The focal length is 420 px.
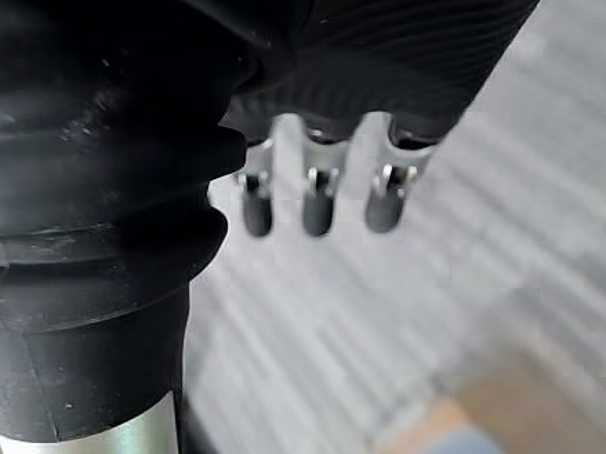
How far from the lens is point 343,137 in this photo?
5.31 inches

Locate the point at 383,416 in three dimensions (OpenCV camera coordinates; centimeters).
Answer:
(18.0, 41.8, 89.0)

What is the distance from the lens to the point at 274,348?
3.833 ft

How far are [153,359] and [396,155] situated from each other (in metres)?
0.11

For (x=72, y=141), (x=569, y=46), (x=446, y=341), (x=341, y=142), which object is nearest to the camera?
(x=72, y=141)

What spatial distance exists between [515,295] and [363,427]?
51.5 cm

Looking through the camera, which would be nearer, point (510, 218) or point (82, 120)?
point (82, 120)

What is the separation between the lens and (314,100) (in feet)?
0.30

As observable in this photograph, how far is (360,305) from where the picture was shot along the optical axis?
868 mm

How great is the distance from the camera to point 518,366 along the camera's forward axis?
2.112ft

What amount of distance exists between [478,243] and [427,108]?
1.958ft

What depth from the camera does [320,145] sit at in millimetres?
144

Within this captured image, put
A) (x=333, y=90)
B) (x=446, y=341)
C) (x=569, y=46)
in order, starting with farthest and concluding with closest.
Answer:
1. (x=446, y=341)
2. (x=569, y=46)
3. (x=333, y=90)

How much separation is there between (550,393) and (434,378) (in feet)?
0.63

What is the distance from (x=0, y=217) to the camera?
47 mm

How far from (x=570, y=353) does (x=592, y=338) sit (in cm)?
3.8

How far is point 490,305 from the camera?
659mm

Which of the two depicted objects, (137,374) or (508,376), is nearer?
(137,374)

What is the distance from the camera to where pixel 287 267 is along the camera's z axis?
3.370 ft

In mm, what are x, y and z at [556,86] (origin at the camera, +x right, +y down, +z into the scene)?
(300, -163, 548)

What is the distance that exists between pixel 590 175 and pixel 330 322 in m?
0.57

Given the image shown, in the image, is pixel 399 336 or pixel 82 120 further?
pixel 399 336

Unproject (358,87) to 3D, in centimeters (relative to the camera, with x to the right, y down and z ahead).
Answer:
(1.1, -2.8, 9.0)
